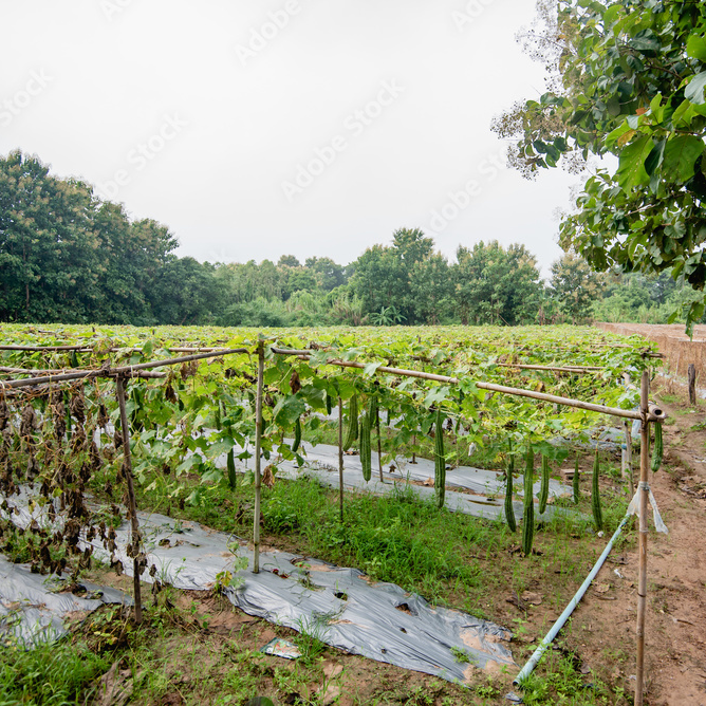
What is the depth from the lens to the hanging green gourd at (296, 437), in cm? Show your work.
Opposite edges: (299, 418), (294, 452)
True size across the view ~ 31.2 cm
Size in pixels = sqrt((299 - 294)**2 + (452 - 418)**2) = 34 px
Focal length ~ 440 px
Distance from the camera = focal length * true size / size in pixels = 440 * 31.2 / 34 = 403.8 cm
